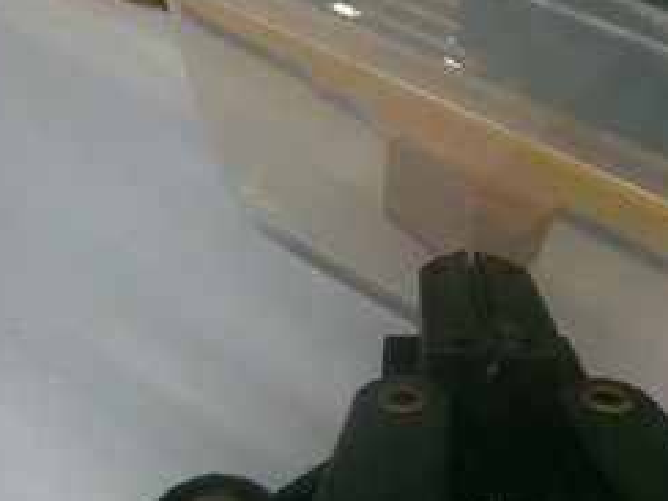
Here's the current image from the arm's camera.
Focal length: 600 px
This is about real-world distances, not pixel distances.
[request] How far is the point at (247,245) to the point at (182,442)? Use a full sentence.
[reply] A straight line from the point at (247,245) to the point at (182,442) would be 58 millimetres long.
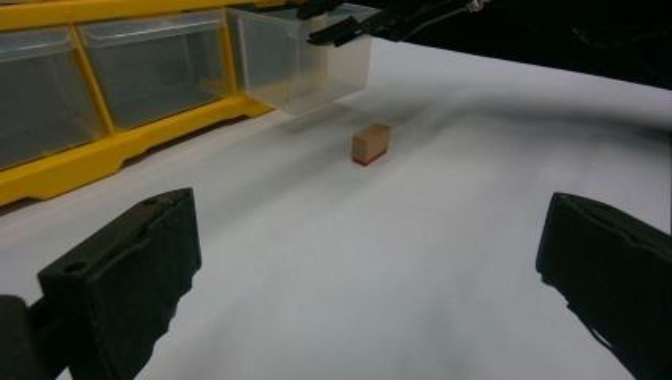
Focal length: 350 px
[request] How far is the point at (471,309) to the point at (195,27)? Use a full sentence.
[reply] A straight line from the point at (471,309) to the point at (195,27) would be 293 millimetres long.
